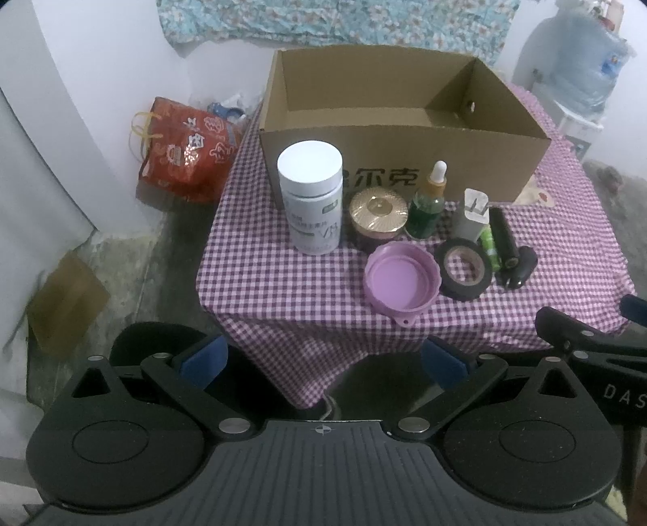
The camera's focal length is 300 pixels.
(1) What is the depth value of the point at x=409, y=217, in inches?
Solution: That's 11.4 in.
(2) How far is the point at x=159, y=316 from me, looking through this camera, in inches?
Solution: I'd estimate 30.8 in.
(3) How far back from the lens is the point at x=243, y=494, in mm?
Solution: It's roughly 41 mm from the lens.
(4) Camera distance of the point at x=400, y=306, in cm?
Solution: I'd estimate 27.2 cm.
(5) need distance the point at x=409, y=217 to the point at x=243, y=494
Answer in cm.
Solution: They're about 28.1 cm apart.
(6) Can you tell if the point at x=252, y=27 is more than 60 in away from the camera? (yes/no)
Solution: no
